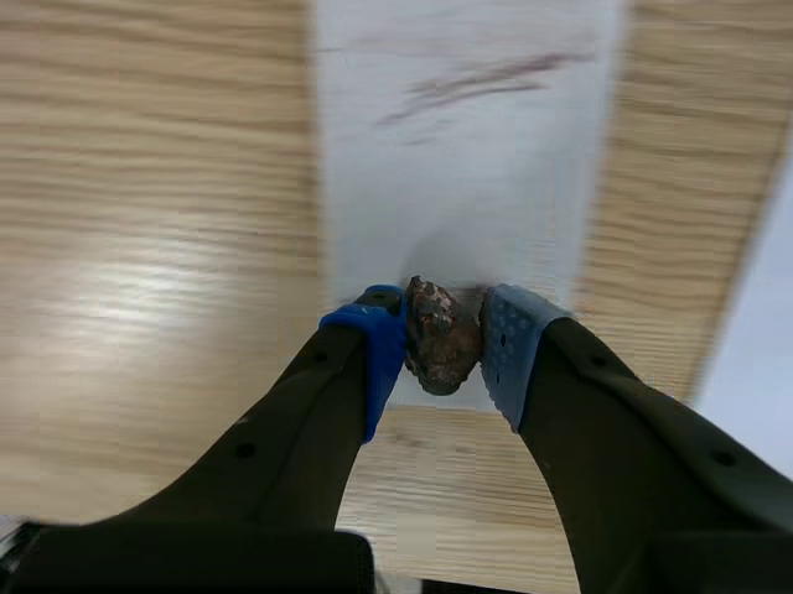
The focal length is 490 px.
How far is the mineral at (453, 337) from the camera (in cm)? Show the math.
Real size ≈ 2.1 cm
Opposite edges: (406, 334), (481, 339)
Size in pixels = √((481 - 406)² + (339 - 334)²) = 75 px
Depth = focal length · real size / size in pixels = 490 · 2.1 / 75 = 13.7 cm
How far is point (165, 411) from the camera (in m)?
0.163
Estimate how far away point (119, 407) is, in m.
0.165
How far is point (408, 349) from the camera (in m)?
0.138
